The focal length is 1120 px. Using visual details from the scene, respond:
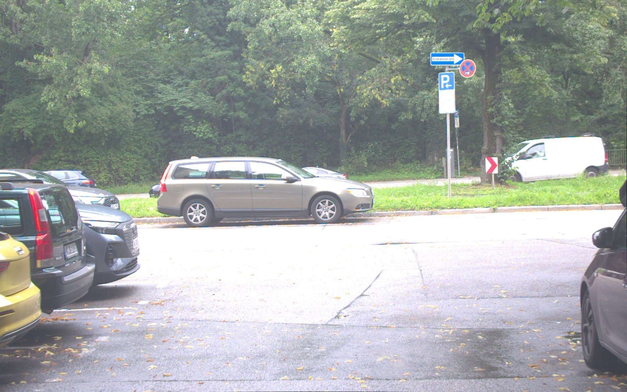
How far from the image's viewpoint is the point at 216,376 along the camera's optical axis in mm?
8464

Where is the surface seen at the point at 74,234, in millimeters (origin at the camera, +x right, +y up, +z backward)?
(-2204, -394, -10422)

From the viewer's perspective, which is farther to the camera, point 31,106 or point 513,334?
point 31,106

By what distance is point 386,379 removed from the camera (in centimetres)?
841

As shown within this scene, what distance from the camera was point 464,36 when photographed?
3679 centimetres

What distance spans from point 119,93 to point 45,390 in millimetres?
52529

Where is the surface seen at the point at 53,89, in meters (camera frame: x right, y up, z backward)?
(-13.60, 5.37, -58.90)

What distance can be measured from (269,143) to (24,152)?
535 inches

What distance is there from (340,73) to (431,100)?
209 inches

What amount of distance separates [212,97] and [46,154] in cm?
947

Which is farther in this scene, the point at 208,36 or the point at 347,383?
the point at 208,36

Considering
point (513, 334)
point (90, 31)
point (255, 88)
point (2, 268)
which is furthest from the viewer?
point (255, 88)

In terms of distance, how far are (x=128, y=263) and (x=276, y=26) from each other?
44.1 meters

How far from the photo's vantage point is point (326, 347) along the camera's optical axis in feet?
31.7

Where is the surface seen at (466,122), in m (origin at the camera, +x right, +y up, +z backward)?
(8.31, 3.71, -59.84)

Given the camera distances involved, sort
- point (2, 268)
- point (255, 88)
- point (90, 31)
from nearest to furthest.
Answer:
point (2, 268) → point (90, 31) → point (255, 88)

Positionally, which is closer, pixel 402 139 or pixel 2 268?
pixel 2 268

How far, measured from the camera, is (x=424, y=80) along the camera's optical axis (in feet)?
206

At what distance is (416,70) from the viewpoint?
6696cm

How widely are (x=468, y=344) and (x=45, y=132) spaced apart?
52.7m

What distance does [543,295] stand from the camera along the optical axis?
12.7 m

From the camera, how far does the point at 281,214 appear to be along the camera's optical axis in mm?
24193

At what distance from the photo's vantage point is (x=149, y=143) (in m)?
61.9
